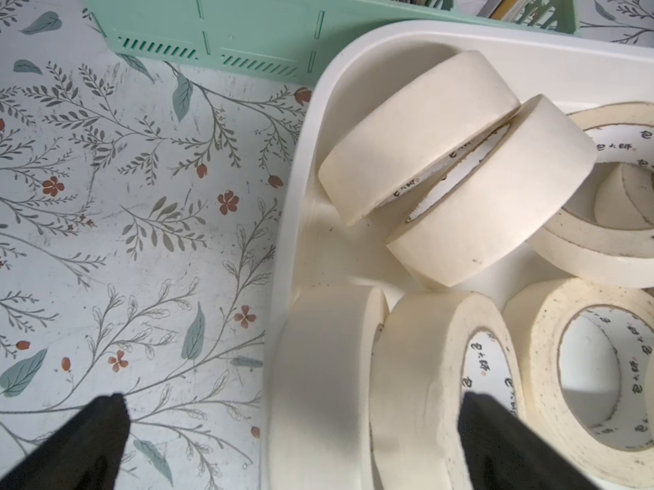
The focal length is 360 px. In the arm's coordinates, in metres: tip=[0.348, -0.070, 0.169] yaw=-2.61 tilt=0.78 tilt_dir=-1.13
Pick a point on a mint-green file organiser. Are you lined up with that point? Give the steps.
Mint-green file organiser: pixel (191, 12)
Spot straight below the gripper: (277, 385)
Offset right in the image ≈ -0.056 m
Offset up in the image ≈ 0.210 m
Image right, in the arm's axes = (cos(yaw), sin(yaw)) = (cos(-2.61), sin(-2.61)) = (-0.862, -0.507)
Image up, in the arm's axes = (-sin(yaw), cos(yaw)) = (0.507, -0.862)
Move = offset right × image right + offset up × image up = -0.056 × (-0.862, -0.507) + 0.210 × (0.507, -0.862) = (0.155, -0.153) m
New position = tip + move = (0.348, -0.070) + (0.155, -0.153) = (0.503, -0.223) m
Distance to move = √(0.155² + (-0.153)²) = 0.218 m
Lined up (within 0.02 m)? 0.218 ≥ 0.02, so no
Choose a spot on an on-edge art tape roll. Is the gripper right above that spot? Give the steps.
On-edge art tape roll: pixel (452, 105)
Spot straight below the gripper: (277, 385)
Offset right in the image ≈ 0.080 m
Offset up in the image ≈ 0.113 m
Image right, in the arm's axes = (cos(yaw), sin(yaw)) = (cos(-2.61), sin(-2.61)) = (-0.862, -0.507)
Image up, in the arm's axes = (-sin(yaw), cos(yaw)) = (0.507, -0.862)
Move = offset right × image right + offset up × image up = 0.080 × (-0.862, -0.507) + 0.113 × (0.507, -0.862) = (-0.012, -0.138) m
New position = tip + move = (0.348, -0.070) + (-0.012, -0.138) = (0.336, -0.208) m
Distance to move = √((-0.012)² + (-0.138)²) = 0.139 m
Lined up (within 0.02 m)? 0.139 ≥ 0.02, so no
